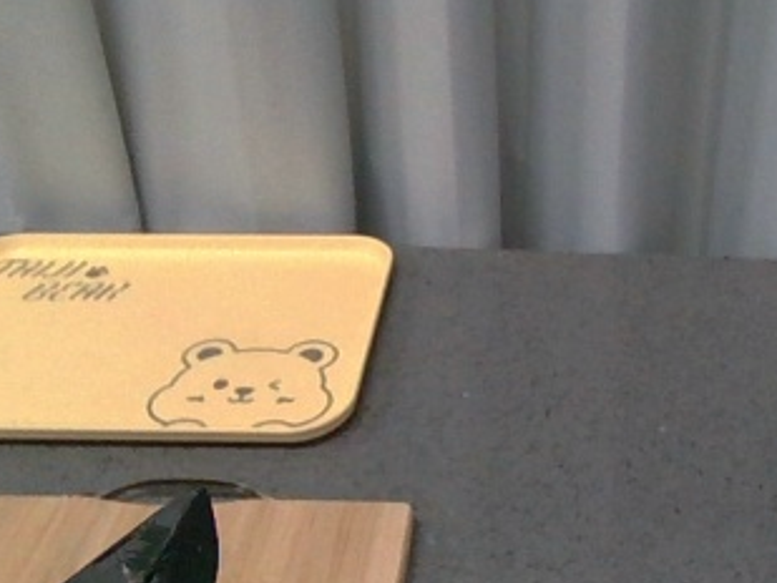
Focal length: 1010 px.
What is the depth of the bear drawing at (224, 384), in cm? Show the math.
Physical size ≈ 9.3 cm
Opposite edges: (169, 384), (325, 384)
Apparent size = 325 − 169 = 156 px
Distance from the camera = focal length × physical size ÷ apparent size = 1010 × 9.3 ÷ 156 = 60.2 cm
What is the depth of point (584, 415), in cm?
57.4
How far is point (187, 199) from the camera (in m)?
0.739
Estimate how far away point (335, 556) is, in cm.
45.2
